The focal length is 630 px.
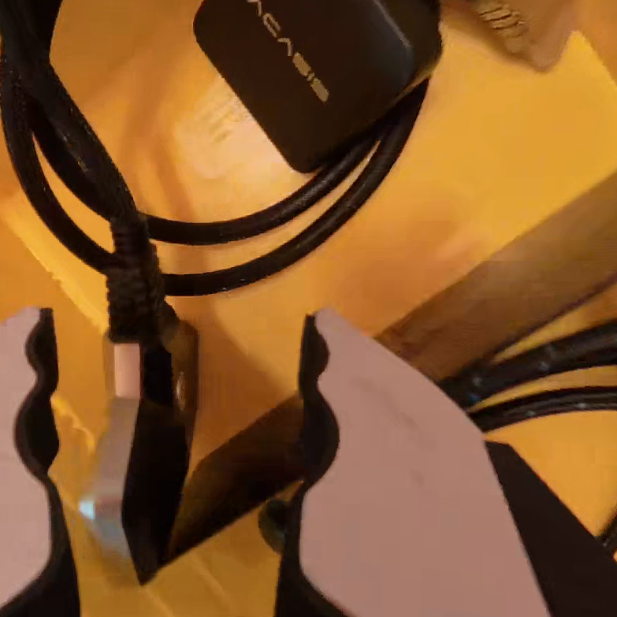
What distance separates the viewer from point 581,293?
154mm

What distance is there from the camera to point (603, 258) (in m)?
0.165

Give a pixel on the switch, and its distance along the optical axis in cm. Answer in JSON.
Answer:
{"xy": [314, 26], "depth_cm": 17.9}

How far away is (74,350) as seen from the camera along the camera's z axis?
0.224m

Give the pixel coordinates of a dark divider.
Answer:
(245, 472)

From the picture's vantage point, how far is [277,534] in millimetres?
224

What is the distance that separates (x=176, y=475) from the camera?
181 millimetres

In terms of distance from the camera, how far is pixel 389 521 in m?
0.079

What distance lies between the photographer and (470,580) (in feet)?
0.240

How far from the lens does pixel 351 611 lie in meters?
0.067
